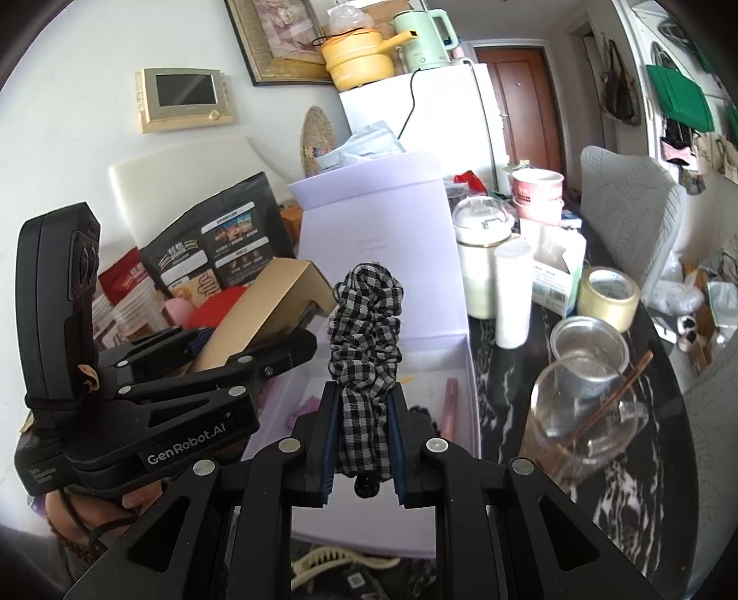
(1) 30 in: is the surface at (551, 249) farther than that from the camera? Yes or no?
Solution: no
(2) The surface at (254, 109) farther than the black-and-white checked scrunchie at (367, 346) by (inches)? No need to be exact.
Solution: 17 in farther.
(3) Which has the larger distance to the camera, the open lavender gift box at (443, 365) or the surface at (489, 426)?
Solution: The open lavender gift box at (443, 365) sits farther back.
